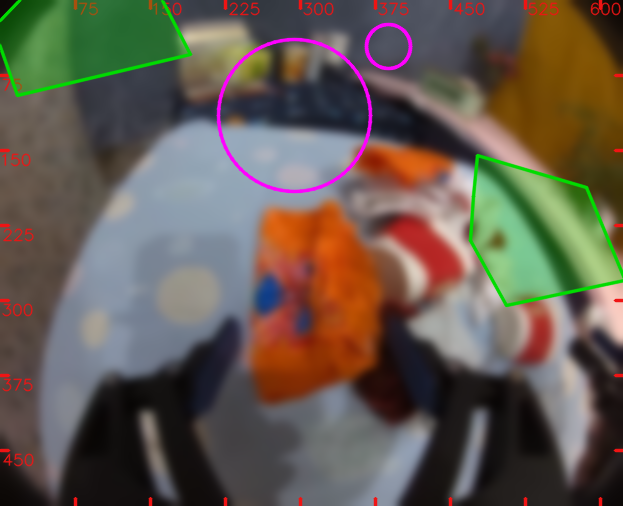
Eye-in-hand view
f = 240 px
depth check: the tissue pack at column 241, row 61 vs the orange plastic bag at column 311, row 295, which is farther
The tissue pack.
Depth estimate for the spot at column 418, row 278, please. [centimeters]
15.1 cm.
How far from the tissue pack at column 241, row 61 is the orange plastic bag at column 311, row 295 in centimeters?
55.2 cm.
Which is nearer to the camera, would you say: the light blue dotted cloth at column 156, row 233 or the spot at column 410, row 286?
The spot at column 410, row 286.
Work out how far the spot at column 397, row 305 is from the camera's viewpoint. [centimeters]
14.8 cm.
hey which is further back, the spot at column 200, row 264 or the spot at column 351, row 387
The spot at column 200, row 264.
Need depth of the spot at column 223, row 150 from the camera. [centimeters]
28.6 cm.
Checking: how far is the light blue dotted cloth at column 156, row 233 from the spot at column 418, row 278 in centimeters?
22.6 cm.
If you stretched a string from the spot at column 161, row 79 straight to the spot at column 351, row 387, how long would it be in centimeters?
79.7 cm.
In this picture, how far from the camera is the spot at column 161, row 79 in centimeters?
44.4 cm.
